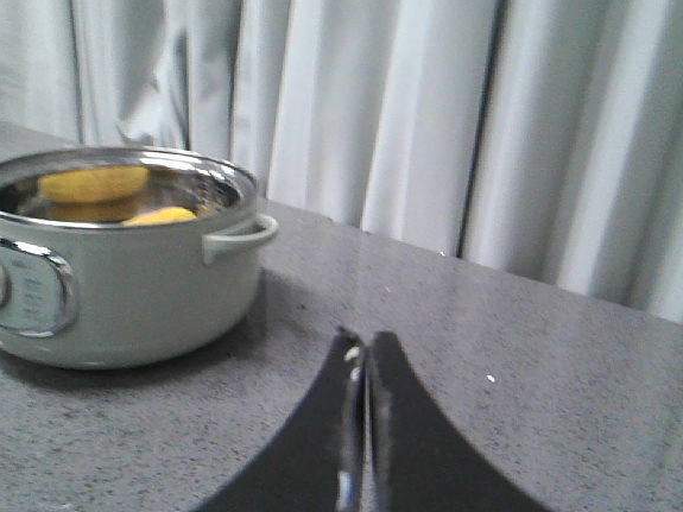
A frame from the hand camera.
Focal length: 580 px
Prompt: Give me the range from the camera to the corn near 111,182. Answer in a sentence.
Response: From the lens, the corn near 111,182 is about 23.8 in away.

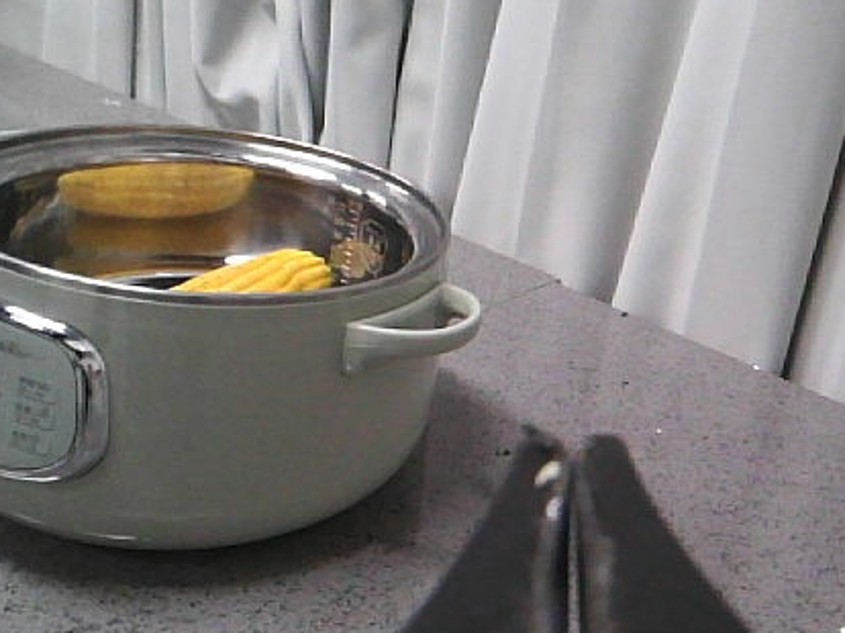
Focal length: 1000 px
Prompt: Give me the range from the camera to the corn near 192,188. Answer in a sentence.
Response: From the lens, the corn near 192,188 is about 22.7 in away.

